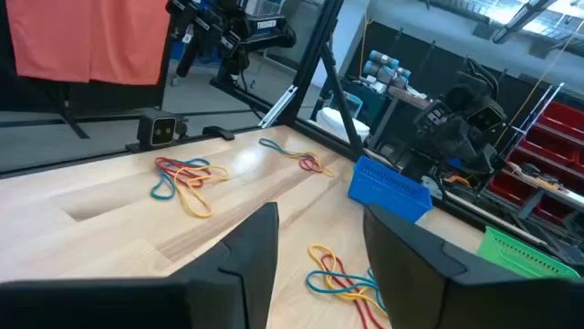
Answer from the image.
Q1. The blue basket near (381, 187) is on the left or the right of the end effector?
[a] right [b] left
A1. [a] right

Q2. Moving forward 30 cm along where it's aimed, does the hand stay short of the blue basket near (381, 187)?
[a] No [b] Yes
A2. [b] Yes

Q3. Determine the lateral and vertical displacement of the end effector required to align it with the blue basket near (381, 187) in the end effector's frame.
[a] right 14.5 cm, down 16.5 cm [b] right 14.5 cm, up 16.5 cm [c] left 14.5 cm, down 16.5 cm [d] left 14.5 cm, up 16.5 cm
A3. [a] right 14.5 cm, down 16.5 cm

